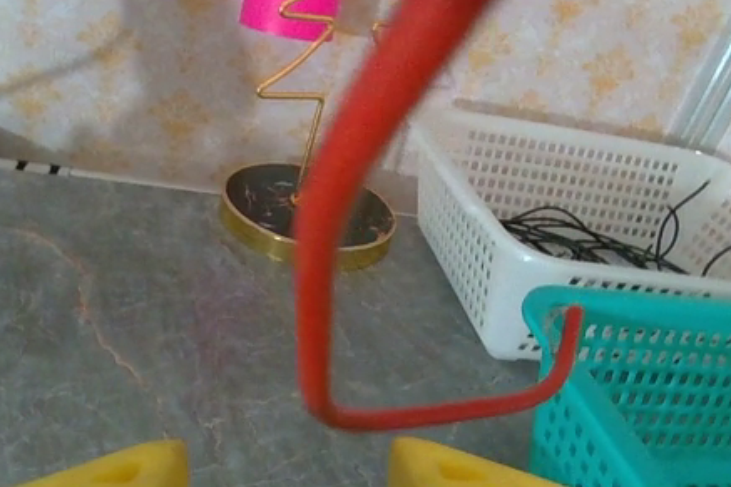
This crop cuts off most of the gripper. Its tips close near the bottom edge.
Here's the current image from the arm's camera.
The fingertips would draw level with the teal basket located at (683, 380) after a forward move of 23 cm.
With respect to the fingers, the teal basket located at (683, 380) is located on the right.
